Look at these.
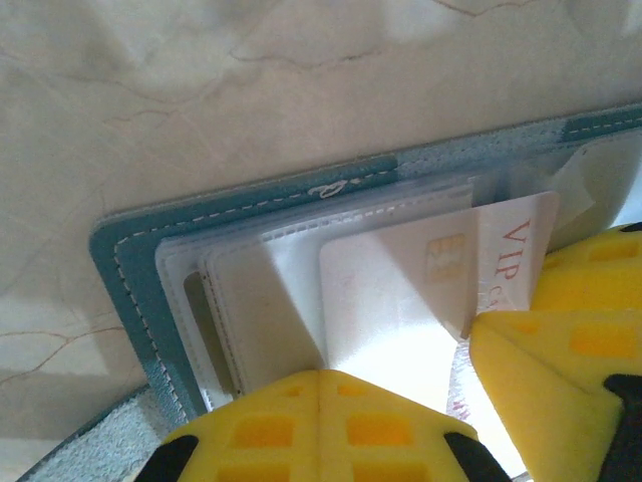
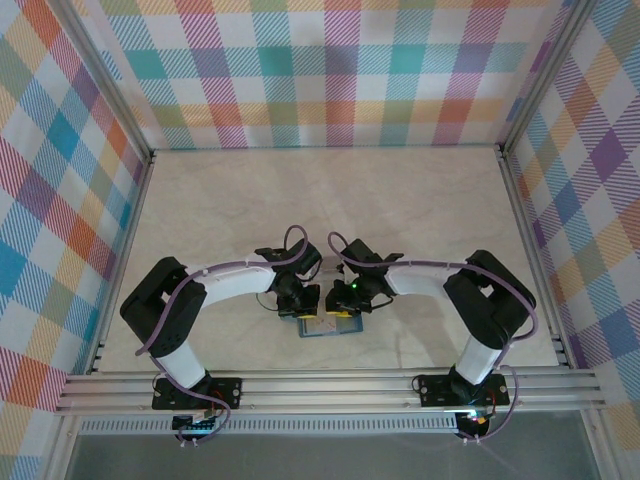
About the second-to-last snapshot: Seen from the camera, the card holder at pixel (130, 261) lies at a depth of 67 mm.
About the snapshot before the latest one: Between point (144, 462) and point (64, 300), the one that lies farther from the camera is point (144, 462).
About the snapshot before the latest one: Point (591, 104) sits 91 mm from the camera.
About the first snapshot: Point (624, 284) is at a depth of 88 mm.
